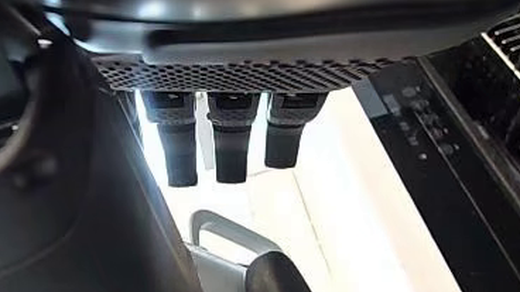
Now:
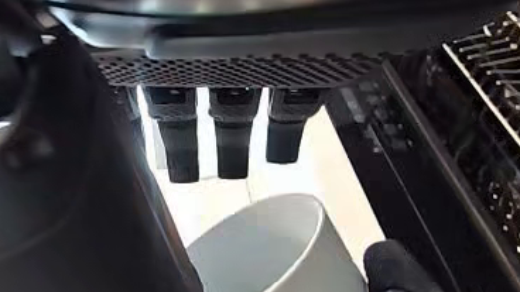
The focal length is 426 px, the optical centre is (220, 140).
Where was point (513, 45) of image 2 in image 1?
out of view
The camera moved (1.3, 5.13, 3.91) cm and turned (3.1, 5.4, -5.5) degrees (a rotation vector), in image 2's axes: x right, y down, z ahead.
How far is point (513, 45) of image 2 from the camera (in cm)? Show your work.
Same point in image 1: out of view, so can't triangulate
Depth ≈ 49.2 cm
